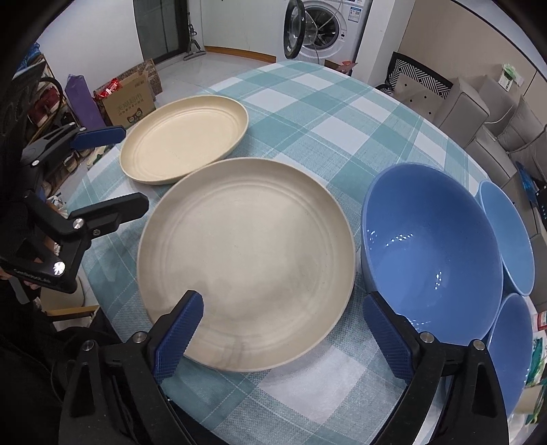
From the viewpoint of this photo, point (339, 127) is 308mm away.
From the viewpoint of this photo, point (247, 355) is 149mm away.
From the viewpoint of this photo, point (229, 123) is 276mm away.
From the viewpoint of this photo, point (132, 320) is 161mm away.
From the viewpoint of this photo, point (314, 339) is 147mm away.
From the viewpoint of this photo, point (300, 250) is 198mm away.
